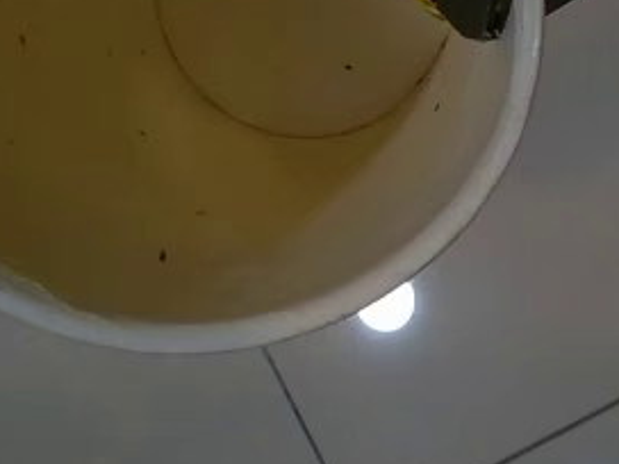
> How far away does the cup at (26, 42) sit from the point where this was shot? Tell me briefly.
Close to 134 millimeters.
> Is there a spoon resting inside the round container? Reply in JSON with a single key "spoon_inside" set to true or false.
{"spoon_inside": false}
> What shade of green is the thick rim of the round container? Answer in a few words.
It's not green; it's white.
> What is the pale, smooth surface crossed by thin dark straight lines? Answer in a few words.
A tiled floor
